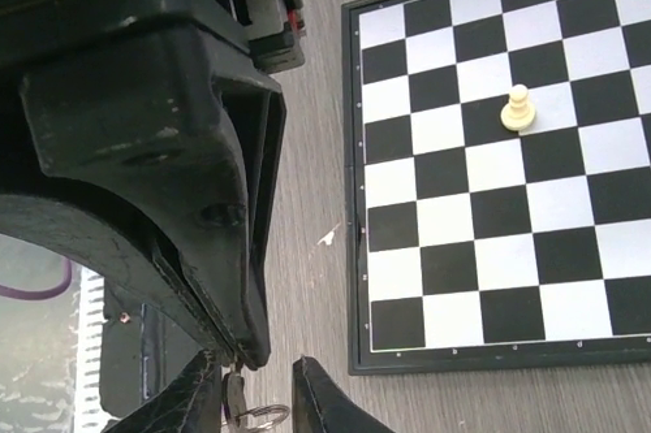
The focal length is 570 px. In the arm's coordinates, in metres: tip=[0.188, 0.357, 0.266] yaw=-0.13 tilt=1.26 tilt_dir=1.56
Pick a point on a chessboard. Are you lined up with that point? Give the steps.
Chessboard: at (591, 238)
Going straight down, the gripper lands at: (255, 365)
Offset right in the image ≈ 0.133 m
Offset up in the image ≈ 0.122 m
Image right, in the arm's axes = (cos(yaw), sin(yaw)) = (cos(-0.13), sin(-0.13)) = (0.992, -0.130)
Image up, in the arm's axes = (-sin(yaw), cos(yaw)) = (0.130, 0.992)
Move = offset right × image right + offset up × image up = 0.133 × (0.992, -0.130) + 0.122 × (0.130, 0.992) = (0.148, 0.104) m
Goal = tip + move = (0.188, 0.357) + (0.148, 0.104) = (0.336, 0.461) m
Distance to move = √(0.148² + 0.104²) = 0.181 m
Lined up (within 0.02 m)? 0.181 ≥ 0.02, so no
